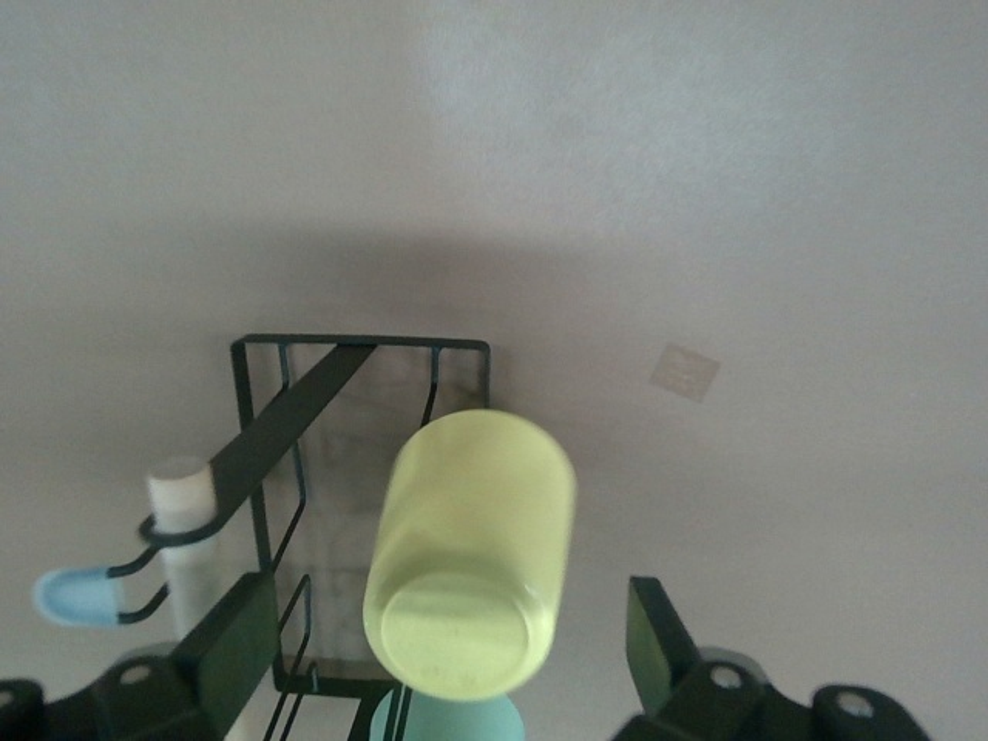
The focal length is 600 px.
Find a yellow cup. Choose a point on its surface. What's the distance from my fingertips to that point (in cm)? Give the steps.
Where the fingertips would meet: pixel (458, 590), depth ~ 16.4 cm
Yellow cup: pixel (466, 561), depth ~ 17.7 cm
Ahead = object depth - fingertip depth = 17.7 - 16.4 = 1.3 cm
Right of the fingertips ~ 0.2 cm
Down from the fingertips ~ -0.4 cm
Distance = sqrt(ahead**2 + right**2 + down**2) = sqrt(1.3**2 + 0.2**2 + (-0.4)**2) = 1.4 cm
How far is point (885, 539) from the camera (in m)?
0.33
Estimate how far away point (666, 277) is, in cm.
28.9
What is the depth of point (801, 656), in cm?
35.2
